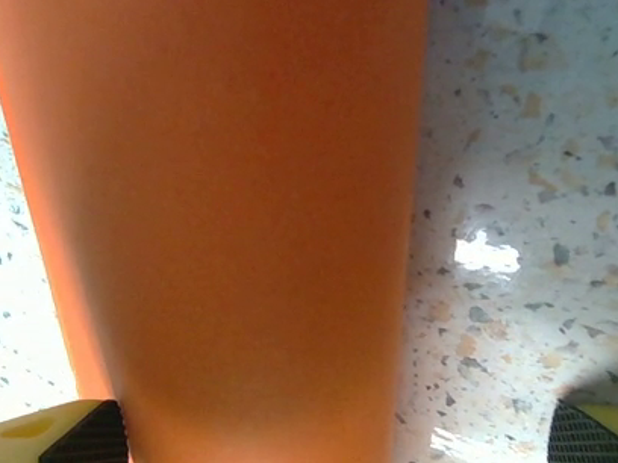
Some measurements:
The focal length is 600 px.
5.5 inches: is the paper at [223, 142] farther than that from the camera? no
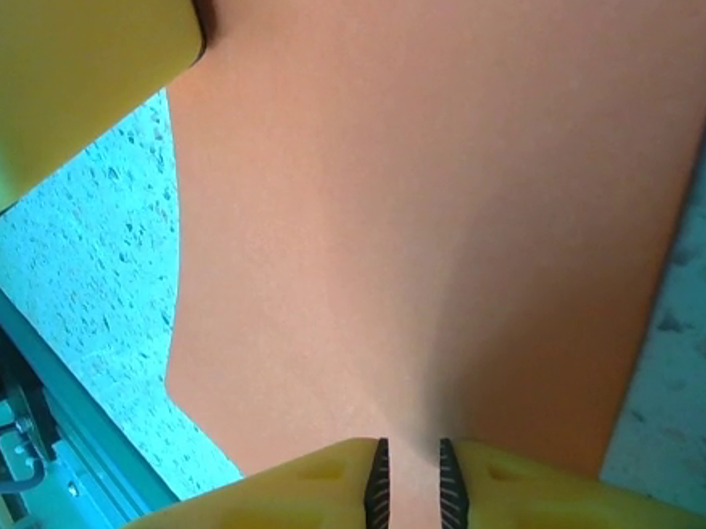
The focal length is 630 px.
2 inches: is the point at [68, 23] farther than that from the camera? yes
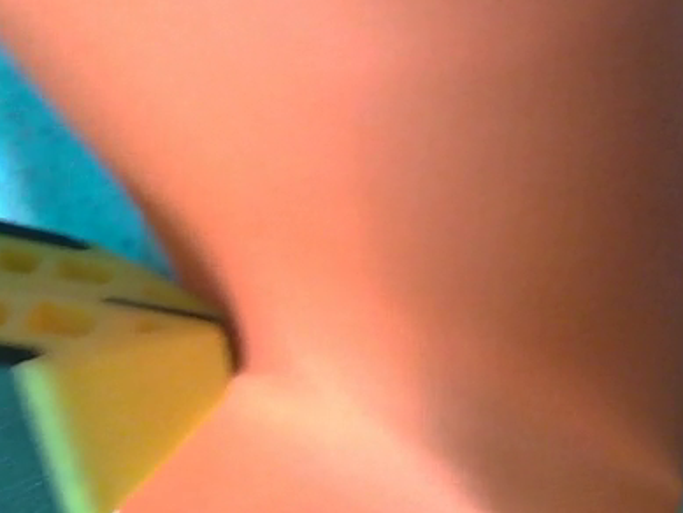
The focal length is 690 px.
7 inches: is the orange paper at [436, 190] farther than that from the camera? no
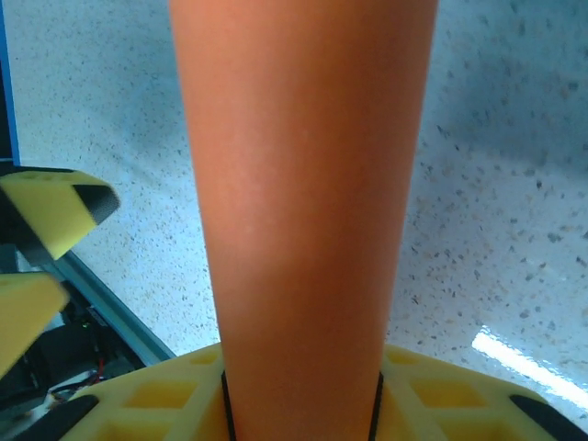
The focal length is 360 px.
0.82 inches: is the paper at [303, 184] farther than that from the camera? yes
